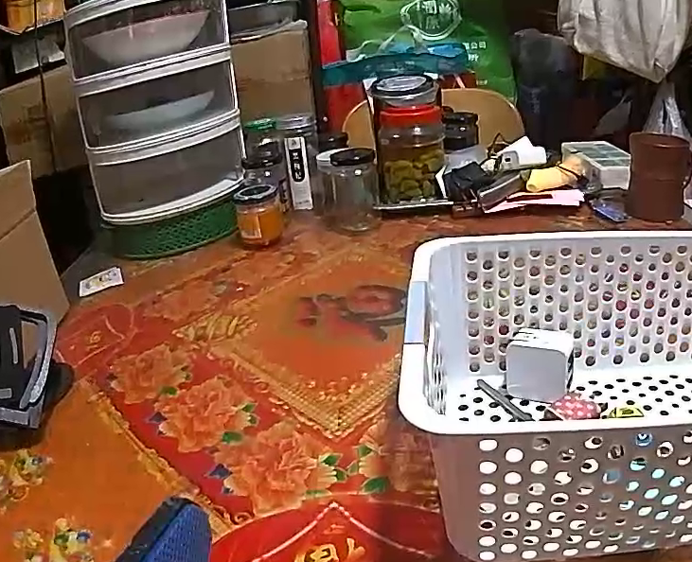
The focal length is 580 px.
Estimate depth: point [10, 270]. Measure in centimeters. 59.5cm.
How much distance separates the camera from point [447, 408] in centimeters? 43.5cm.
depth from camera for point [686, 8]
Measure in centimeters. 84.1cm.
distance camera point [187, 426]
Measure in centimeters. 48.1cm.
How far from the camera would you say point [544, 463] is in centimeters? 24.9cm.
I need the actual distance from point [447, 408] to point [544, 463], not the on-screen one. Measure in centimeters. 18.6cm.
What's the camera depth reading for point [264, 264] in centimeters? 76.4cm.
